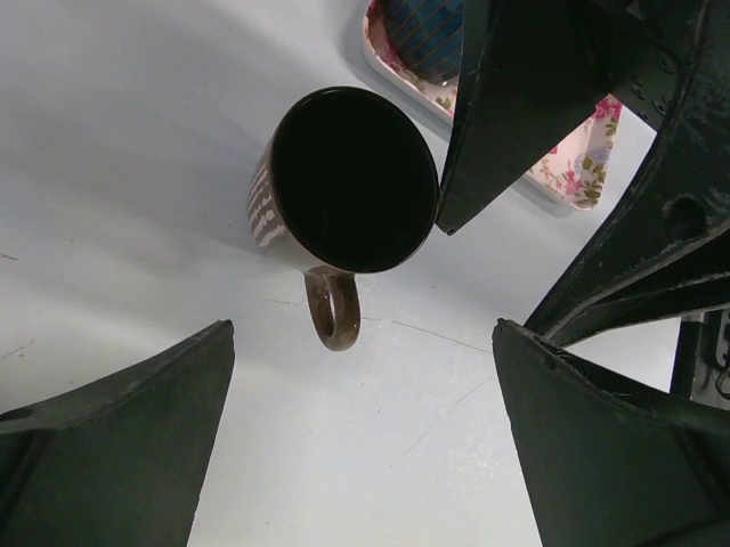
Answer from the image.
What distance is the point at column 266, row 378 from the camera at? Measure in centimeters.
About 22.5 centimeters from the camera.
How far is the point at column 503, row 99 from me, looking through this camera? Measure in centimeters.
Its depth is about 14.9 centimeters.
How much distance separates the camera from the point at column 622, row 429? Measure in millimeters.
It's roughly 73 millimeters from the lens.
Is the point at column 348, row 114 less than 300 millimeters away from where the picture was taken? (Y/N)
Y
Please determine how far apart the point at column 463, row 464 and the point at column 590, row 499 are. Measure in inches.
Roughly 8.2 inches in a straight line.
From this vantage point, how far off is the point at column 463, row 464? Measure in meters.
Its depth is about 0.278 meters.
